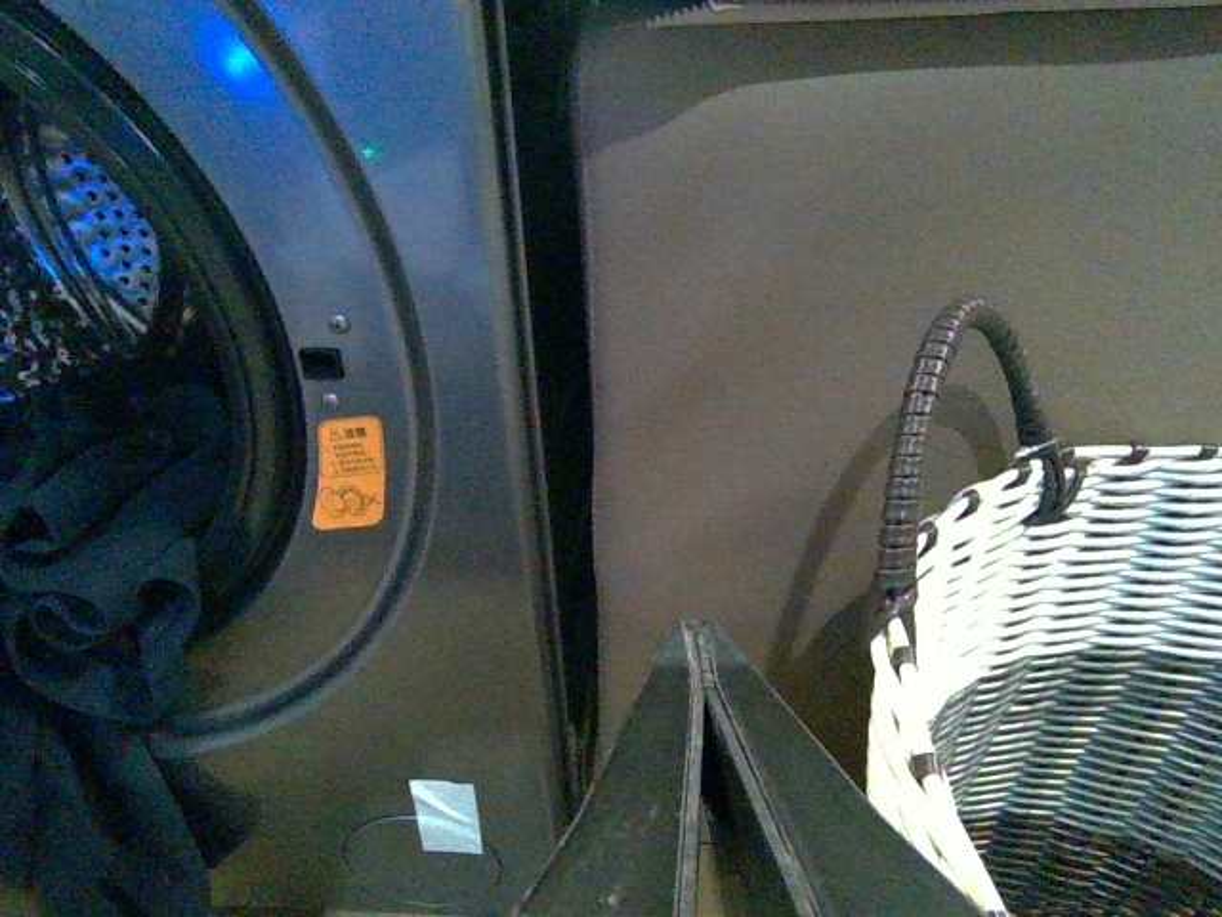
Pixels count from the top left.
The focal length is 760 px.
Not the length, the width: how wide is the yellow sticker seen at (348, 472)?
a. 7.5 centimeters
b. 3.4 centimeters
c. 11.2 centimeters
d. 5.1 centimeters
b.
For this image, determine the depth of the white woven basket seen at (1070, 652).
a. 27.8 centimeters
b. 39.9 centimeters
b.
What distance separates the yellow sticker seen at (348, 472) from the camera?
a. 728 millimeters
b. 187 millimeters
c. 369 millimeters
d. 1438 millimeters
c.
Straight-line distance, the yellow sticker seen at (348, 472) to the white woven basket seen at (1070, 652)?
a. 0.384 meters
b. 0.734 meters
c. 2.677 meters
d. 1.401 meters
a.
